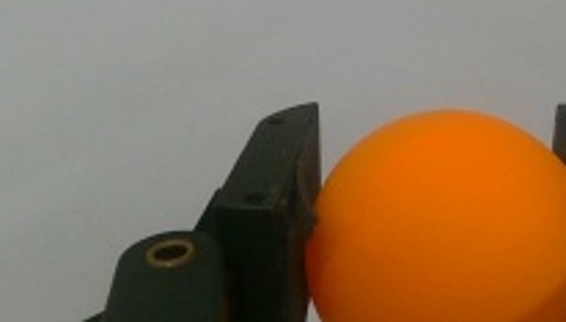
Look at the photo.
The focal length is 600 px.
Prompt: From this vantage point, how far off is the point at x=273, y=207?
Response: Roughly 8 centimetres

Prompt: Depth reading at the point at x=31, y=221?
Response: Roughly 22 centimetres

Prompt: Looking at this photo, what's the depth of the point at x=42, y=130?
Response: Roughly 24 centimetres

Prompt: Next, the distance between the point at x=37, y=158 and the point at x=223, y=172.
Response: Roughly 7 centimetres

